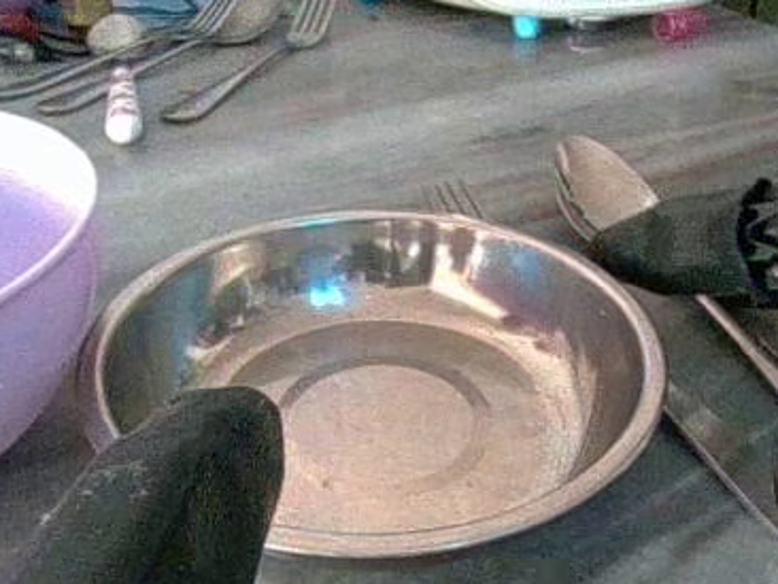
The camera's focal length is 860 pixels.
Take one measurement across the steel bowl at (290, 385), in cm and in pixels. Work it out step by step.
True size ≈ 13.8 cm
Opposite edges: (79, 385), (664, 385)
Size in pixels = 664 - 79 = 585 px
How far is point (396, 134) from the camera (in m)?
0.40
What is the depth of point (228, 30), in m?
0.49
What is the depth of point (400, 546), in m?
0.17
